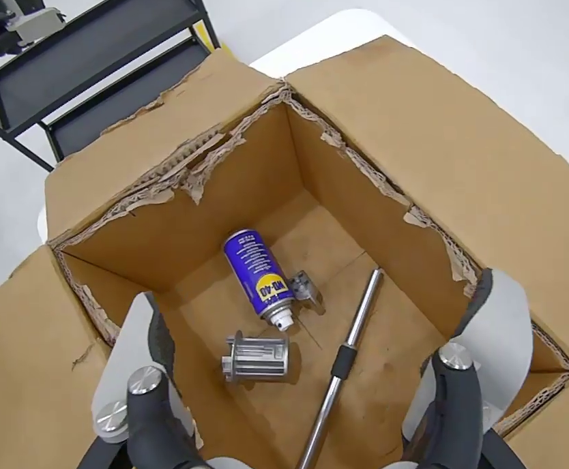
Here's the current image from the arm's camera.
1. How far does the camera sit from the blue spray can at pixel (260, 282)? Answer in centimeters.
35.1 centimetres.
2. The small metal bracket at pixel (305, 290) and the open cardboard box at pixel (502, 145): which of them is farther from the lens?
The small metal bracket.
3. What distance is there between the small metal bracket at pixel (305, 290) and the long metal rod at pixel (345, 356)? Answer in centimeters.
8.3 centimetres.
